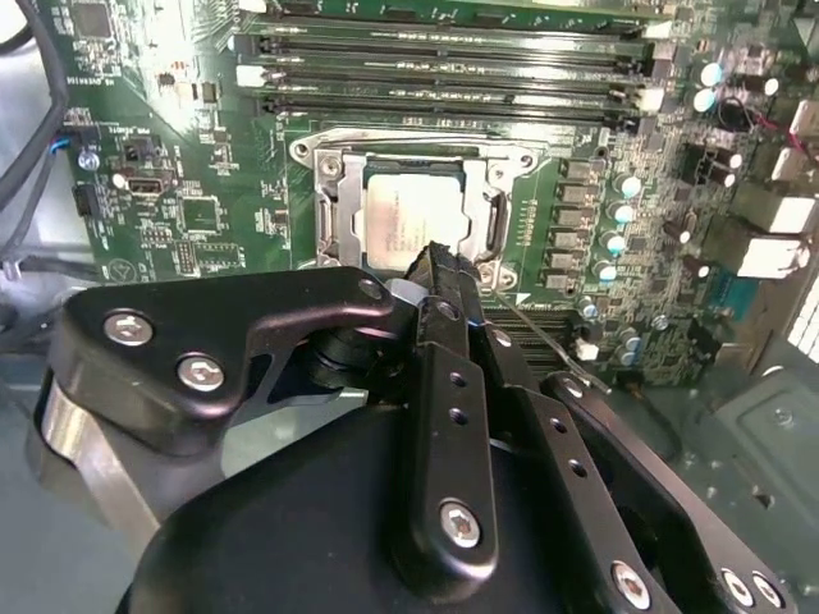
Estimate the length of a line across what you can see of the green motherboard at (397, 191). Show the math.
Actual size ~ 28.4 cm
Endpoints: (74, 191), (736, 191)
Apparent size = 736 - 74 = 662 px
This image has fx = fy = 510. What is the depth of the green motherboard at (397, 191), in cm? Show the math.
Depth = focal length * actual size / apparent size = 510 * 28.4 / 662 = 21.9 cm
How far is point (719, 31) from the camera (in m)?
0.192
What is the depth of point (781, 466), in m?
0.190
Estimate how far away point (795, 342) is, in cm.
21.3
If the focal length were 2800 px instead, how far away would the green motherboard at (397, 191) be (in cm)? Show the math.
Depth = focal length * actual size / apparent size = 2800 * 28.4 / 662 = 120.1 cm
